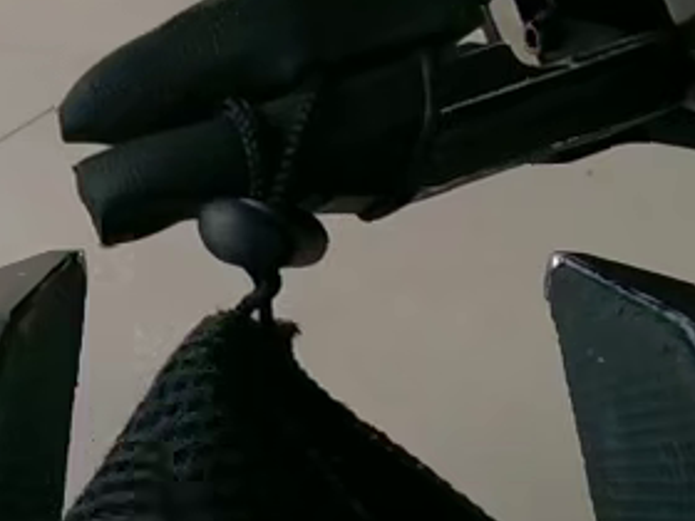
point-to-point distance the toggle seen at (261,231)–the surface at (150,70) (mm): 22
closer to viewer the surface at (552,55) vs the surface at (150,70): surface at (150,70)
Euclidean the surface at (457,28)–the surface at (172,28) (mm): 35
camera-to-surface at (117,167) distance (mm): 103
